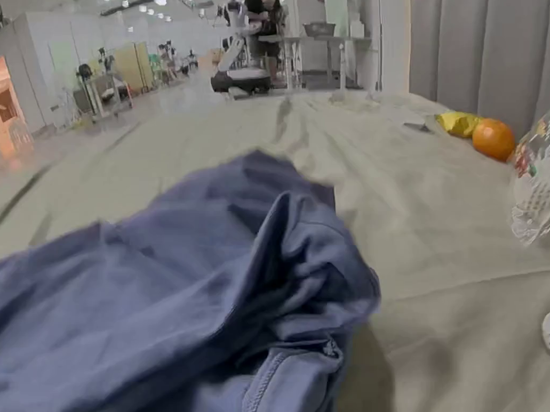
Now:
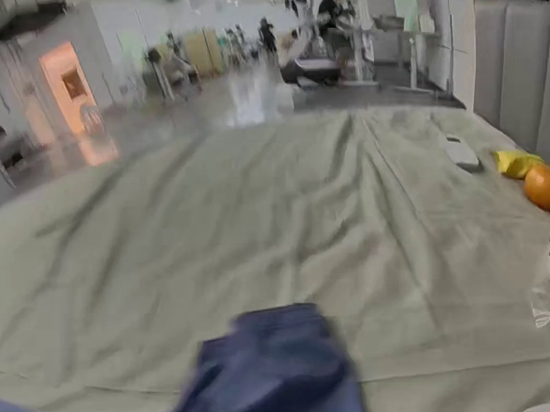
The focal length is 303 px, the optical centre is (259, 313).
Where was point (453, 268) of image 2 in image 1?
[426, 200]
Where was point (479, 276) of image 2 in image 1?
[453, 205]
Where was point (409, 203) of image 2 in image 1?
[364, 153]
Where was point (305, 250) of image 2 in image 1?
hidden
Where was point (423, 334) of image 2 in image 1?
[415, 255]
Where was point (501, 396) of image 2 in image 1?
[516, 307]
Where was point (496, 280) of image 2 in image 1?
[471, 208]
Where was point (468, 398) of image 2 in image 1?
[485, 312]
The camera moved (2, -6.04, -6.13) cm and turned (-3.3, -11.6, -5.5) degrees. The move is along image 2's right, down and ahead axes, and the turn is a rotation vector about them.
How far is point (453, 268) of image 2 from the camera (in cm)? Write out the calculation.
Match in image 1: (426, 200)
Lens distortion: too large to triangulate
Estimated depth ≈ 27.3 cm
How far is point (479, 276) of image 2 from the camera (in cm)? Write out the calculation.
Match in image 1: (453, 205)
Lens distortion: too large to triangulate
Estimated depth ≈ 25.9 cm
